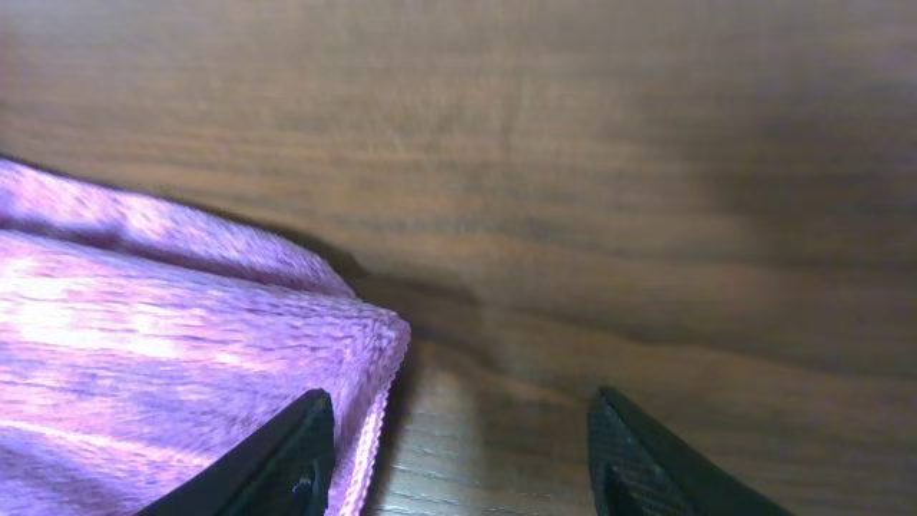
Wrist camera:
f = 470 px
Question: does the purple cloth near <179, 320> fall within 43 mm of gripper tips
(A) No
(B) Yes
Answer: A

